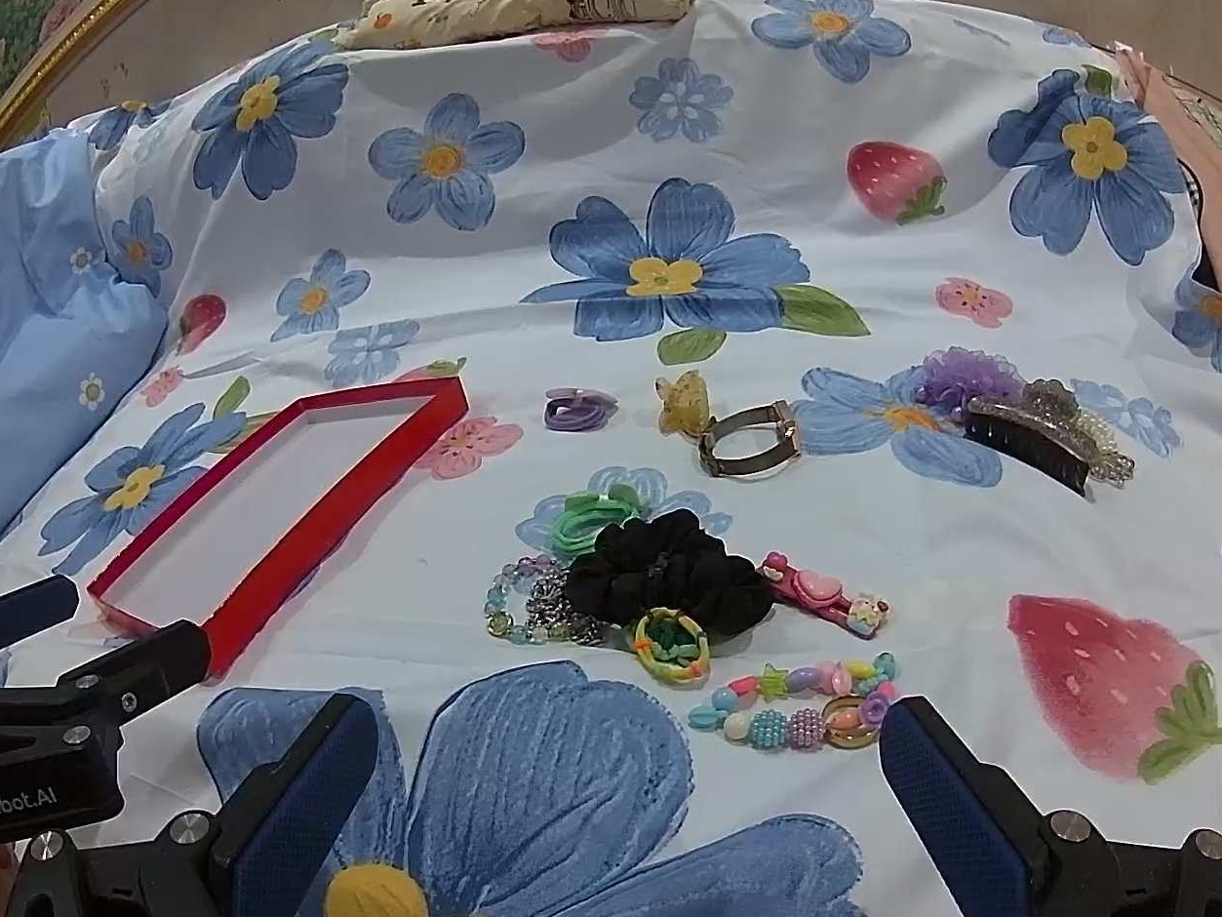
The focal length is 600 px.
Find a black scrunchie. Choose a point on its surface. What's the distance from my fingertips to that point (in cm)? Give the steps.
Where the fingertips would meet: at (630, 690), depth ≈ 12.9 cm
Black scrunchie: at (664, 562), depth ≈ 25.6 cm
Ahead = object depth - fingertip depth = 25.6 - 12.9 = 12.7 cm
Right of the fingertips ≈ 1.5 cm
Down from the fingertips ≈ -2.1 cm
Distance = √(ahead² + right² + down²) = √(12.7² + 1.5² + (-2.1)²) = 13.0 cm
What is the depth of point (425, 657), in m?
0.255
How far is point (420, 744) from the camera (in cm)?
19.7
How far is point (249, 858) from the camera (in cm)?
6.0
